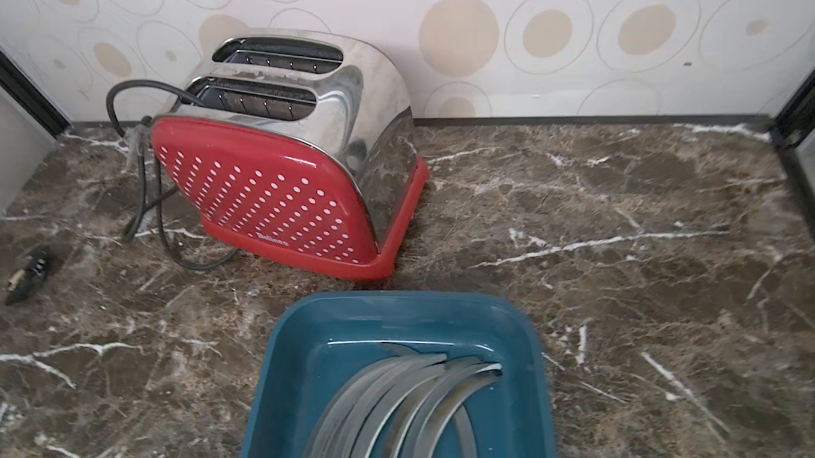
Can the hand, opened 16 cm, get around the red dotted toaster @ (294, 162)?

No

